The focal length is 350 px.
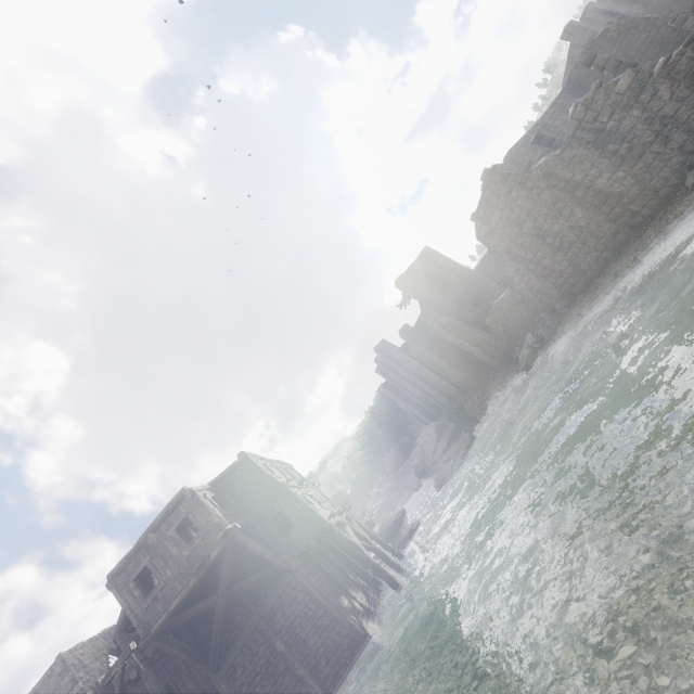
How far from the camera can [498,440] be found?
19438mm

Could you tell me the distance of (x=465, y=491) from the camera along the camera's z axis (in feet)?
62.3

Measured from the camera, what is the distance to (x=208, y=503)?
1527 centimetres

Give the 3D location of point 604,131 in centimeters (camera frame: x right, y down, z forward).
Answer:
(963, -805, 1298)

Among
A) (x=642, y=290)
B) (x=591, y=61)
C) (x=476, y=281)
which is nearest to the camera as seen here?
(x=642, y=290)

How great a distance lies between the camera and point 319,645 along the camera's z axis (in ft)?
47.0

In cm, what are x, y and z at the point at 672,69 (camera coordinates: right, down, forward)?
(1002, -852, 1067)

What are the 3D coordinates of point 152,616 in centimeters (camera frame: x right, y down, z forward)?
(-768, 1064, 1370)

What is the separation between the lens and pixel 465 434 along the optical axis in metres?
32.0

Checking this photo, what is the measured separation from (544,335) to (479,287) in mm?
17904

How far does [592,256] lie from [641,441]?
1298 centimetres

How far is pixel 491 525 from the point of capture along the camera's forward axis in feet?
39.4

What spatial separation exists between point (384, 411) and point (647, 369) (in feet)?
210

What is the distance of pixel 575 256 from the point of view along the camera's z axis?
57.2 ft

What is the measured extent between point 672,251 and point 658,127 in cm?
446

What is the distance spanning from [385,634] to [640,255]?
60.3 ft

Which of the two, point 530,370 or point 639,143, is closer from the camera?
point 639,143

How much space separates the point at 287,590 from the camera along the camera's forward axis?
1527cm

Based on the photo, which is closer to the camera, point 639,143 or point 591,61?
point 639,143

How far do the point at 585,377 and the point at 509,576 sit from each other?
26.2 feet

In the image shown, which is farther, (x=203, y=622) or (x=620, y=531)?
(x=203, y=622)

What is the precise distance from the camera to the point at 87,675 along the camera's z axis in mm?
21719

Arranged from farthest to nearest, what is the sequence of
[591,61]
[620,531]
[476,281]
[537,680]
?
1. [476,281]
2. [591,61]
3. [620,531]
4. [537,680]
